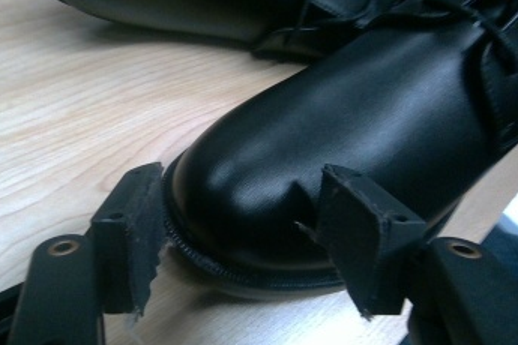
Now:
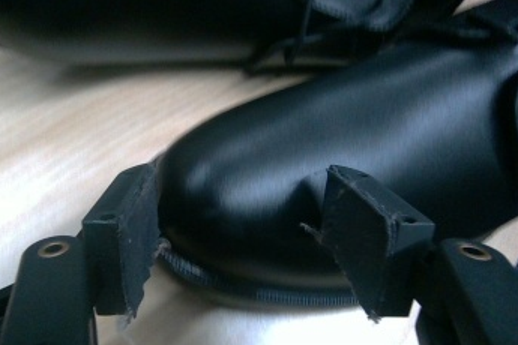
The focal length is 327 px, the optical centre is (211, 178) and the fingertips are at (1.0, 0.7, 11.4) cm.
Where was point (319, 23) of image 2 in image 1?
[314, 17]
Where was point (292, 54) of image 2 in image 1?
[289, 42]
